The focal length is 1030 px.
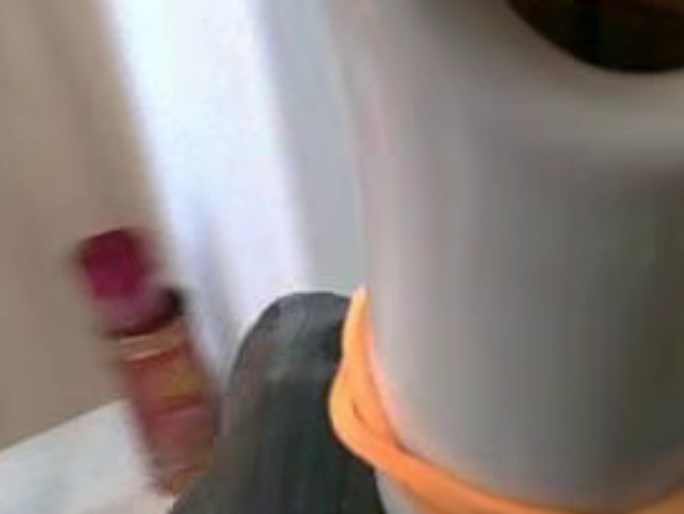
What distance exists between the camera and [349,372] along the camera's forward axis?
0.212ft

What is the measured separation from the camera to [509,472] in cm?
6.1

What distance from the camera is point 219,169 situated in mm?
975

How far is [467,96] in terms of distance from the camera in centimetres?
6.3

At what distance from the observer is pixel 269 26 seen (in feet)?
2.595

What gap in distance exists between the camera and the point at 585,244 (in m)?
0.067

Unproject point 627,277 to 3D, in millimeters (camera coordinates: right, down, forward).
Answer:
(20, 1, 69)

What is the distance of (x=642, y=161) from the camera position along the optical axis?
6.3 centimetres

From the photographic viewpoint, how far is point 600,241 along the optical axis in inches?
2.64

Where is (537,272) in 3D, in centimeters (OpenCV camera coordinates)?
(1.3, 0.1, 6.9)

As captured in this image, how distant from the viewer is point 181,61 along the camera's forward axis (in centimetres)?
95.7

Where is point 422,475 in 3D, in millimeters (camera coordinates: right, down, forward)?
(5, 13, 63)
